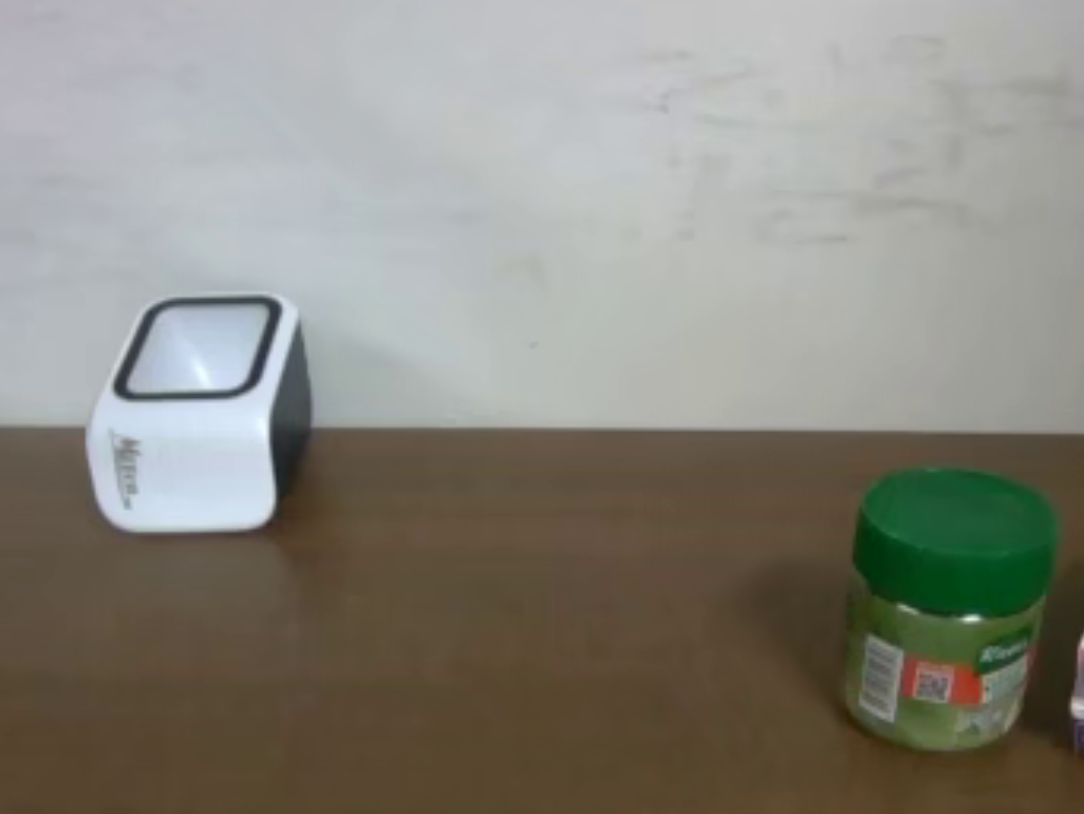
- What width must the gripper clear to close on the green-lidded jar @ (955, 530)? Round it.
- 6 cm
